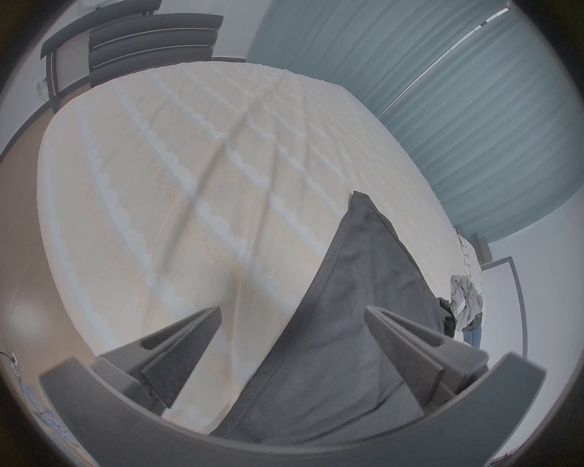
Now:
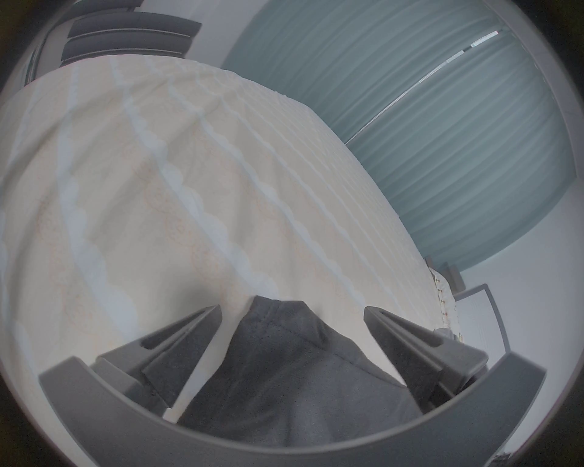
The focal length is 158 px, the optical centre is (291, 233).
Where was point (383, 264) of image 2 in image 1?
[408, 206]
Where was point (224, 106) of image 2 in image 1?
[307, 107]
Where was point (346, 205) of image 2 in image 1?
[382, 167]
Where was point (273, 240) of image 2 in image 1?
[353, 177]
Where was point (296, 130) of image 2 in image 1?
[345, 117]
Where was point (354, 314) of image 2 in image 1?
[390, 217]
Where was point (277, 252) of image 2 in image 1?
[356, 181]
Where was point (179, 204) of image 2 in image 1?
[322, 159]
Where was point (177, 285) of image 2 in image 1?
[332, 184]
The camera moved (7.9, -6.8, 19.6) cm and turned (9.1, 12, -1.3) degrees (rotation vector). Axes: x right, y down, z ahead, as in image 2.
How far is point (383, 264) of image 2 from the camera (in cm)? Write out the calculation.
Match in image 1: (408, 206)
Lens distortion: too large to triangulate
Depth by eye ≈ 28.9 cm
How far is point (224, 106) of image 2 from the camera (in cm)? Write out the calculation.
Match in image 1: (307, 107)
Lens distortion: too large to triangulate
Depth by eye ≈ 19.6 cm
